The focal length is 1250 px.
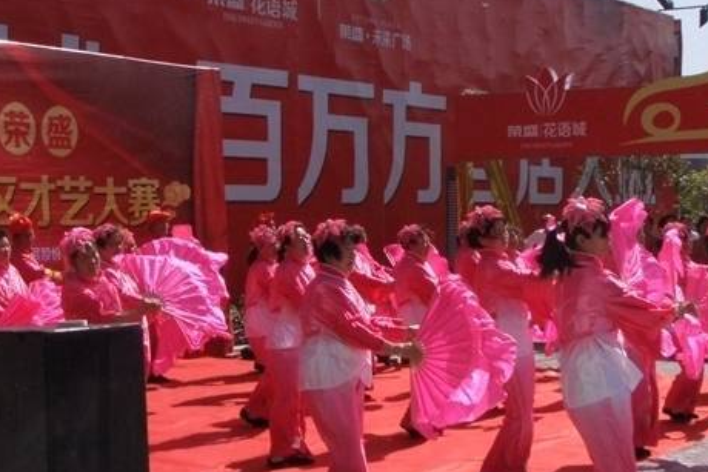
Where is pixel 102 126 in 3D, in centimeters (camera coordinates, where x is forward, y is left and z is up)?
(1198, 240, 104)

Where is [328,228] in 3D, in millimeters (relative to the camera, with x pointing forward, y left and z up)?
(5781, 117, 34)

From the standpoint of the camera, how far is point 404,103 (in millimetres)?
17463

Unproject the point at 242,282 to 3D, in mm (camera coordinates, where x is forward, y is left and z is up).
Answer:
(14525, 1300, -540)

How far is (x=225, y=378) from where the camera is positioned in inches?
470

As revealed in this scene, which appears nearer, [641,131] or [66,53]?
[66,53]

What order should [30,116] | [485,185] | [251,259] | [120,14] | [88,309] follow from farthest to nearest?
[485,185] > [120,14] > [30,116] > [251,259] > [88,309]

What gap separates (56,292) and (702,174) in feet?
74.2

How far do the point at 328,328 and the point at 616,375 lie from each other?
1.40 metres

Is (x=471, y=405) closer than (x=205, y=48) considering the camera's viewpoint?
Yes

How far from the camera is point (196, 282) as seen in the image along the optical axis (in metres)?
7.52

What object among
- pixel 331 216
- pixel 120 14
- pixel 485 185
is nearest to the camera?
pixel 120 14

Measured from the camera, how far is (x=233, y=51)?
1461 cm

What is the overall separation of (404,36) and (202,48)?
164 inches

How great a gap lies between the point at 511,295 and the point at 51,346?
10.8 ft

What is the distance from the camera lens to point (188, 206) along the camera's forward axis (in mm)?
12899

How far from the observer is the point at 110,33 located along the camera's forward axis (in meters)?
13.1

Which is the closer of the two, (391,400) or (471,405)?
(471,405)

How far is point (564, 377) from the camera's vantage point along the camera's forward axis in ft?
17.1

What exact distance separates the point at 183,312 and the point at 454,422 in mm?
2079

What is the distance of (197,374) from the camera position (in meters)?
12.3

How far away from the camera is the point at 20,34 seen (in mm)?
12209

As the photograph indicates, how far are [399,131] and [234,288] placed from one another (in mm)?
3993
